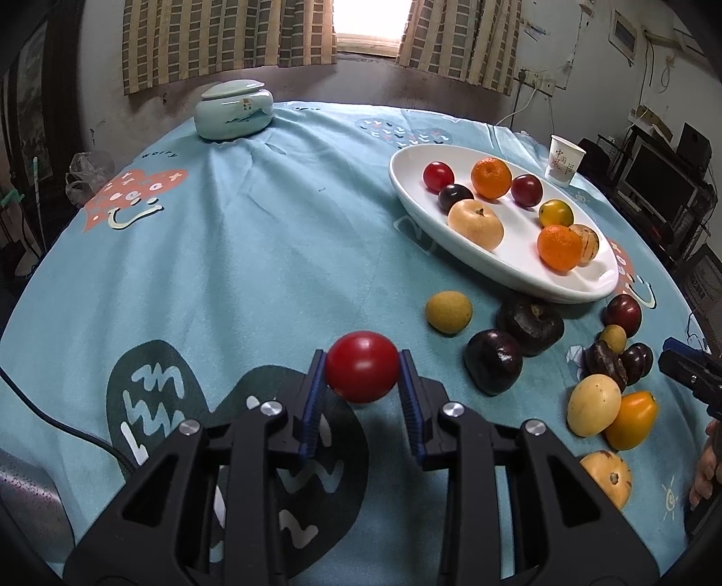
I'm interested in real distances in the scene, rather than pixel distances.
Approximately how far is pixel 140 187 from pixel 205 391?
0.283 metres

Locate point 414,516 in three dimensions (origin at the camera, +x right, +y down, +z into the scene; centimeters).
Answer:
(2.3, 10.1, 8.8)

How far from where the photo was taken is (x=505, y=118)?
3.029 ft

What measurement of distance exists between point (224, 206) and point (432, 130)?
0.397 m

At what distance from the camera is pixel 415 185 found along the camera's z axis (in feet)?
0.856

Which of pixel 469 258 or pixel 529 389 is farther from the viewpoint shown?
pixel 469 258

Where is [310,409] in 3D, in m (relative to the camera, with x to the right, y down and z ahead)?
(-0.016, 0.039, 0.081)

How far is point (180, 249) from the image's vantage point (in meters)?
0.178

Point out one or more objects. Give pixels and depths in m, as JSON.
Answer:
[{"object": "teal tablecloth", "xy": [271, 217], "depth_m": 0.216}, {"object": "cherry tomato", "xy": [362, 365], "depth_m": 0.103}]

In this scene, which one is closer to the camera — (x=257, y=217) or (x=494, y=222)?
(x=494, y=222)

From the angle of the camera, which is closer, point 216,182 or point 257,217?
point 257,217

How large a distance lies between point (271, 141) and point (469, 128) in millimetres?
419

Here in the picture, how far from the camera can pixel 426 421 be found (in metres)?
0.074

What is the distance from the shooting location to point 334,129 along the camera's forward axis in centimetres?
38.7

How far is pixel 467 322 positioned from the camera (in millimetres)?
153

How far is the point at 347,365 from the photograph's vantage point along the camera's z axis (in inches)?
4.10

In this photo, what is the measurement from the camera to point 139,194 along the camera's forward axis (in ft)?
0.753

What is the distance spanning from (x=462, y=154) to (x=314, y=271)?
261 mm
